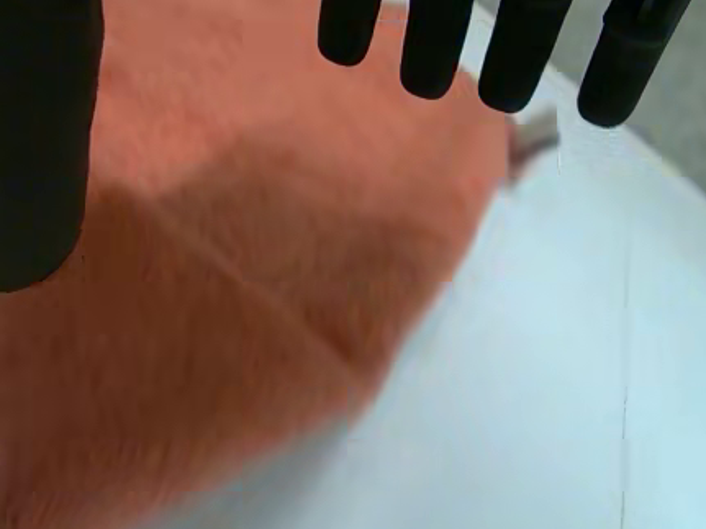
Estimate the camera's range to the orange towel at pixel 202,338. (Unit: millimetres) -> Roughly 182 millimetres.
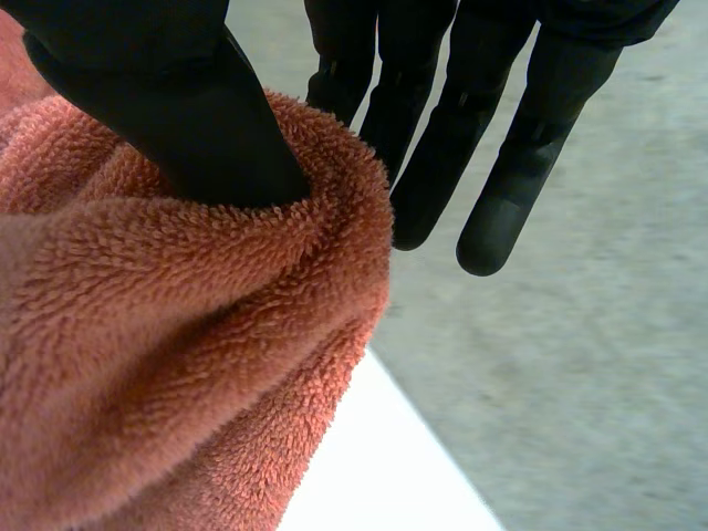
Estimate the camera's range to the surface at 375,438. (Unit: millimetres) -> Roughly 548 millimetres.
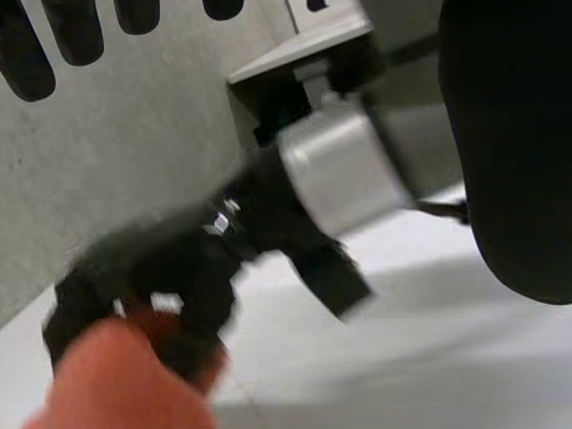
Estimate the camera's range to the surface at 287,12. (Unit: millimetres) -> Roughly 2589 millimetres.
